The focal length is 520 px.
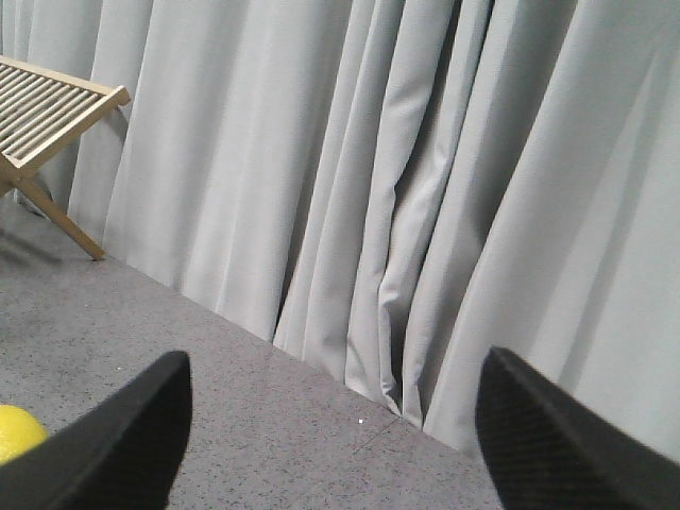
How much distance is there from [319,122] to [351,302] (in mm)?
234

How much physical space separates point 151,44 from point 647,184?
0.660m

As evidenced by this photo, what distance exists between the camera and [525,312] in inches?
21.13

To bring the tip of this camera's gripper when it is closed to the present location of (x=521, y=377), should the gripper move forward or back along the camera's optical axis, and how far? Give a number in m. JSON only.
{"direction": "back", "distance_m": 0.018}

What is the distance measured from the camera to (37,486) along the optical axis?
2.58 inches

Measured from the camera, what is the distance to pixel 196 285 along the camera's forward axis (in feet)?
2.585

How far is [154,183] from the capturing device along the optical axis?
0.792m

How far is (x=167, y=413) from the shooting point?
3.88 inches

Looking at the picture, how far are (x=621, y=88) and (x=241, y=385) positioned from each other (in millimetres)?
490

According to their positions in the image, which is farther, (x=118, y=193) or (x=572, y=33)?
(x=118, y=193)

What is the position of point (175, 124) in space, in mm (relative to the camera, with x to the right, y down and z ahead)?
(-243, -172, 756)

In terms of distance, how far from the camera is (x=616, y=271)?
51.4cm

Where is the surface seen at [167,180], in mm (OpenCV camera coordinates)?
(-263, -95, 779)

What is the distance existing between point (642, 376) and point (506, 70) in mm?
315

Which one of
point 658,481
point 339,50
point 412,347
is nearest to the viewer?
point 658,481

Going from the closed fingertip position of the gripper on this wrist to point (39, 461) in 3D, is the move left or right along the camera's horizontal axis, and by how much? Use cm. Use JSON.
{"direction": "left", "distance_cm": 4.2}

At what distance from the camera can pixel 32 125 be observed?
77.6cm

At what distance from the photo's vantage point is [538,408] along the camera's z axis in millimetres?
90

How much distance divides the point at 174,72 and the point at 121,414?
743 mm

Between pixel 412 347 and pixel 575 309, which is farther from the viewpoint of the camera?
pixel 412 347

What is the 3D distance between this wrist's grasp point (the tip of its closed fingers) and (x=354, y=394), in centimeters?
53.1

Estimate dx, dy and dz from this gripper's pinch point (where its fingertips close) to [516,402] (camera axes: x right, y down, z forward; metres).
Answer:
(0.032, -0.002, -0.020)

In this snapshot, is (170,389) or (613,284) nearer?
(170,389)

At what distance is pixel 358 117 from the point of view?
582 mm

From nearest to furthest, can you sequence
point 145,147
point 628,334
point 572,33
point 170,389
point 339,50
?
point 170,389
point 572,33
point 628,334
point 339,50
point 145,147

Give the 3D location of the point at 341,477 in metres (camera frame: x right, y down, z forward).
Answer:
(-0.002, 0.214, 0.479)

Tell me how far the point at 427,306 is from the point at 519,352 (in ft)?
0.344
